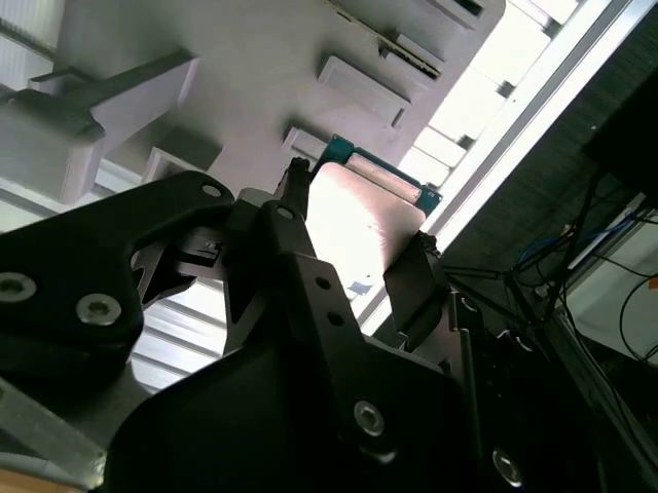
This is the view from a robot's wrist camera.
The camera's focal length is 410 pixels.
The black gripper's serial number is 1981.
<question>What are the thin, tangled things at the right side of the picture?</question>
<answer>They are cables, mostly black with some blue.</answer>
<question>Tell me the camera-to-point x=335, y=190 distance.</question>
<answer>roughly 13.6 centimeters</answer>
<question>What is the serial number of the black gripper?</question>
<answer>1981</answer>
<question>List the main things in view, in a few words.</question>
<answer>Black gripper, shiny metal plate, grey fixtures, metal rail, cables</answer>
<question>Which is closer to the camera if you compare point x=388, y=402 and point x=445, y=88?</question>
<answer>point x=388, y=402</answer>
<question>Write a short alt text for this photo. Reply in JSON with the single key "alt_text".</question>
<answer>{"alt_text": "A black robotic gripper holding a shiny metal plate with a green edge above a grey surface with raised fixtures"}</answer>
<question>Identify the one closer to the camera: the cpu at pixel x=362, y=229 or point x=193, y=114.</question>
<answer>the cpu at pixel x=362, y=229</answer>
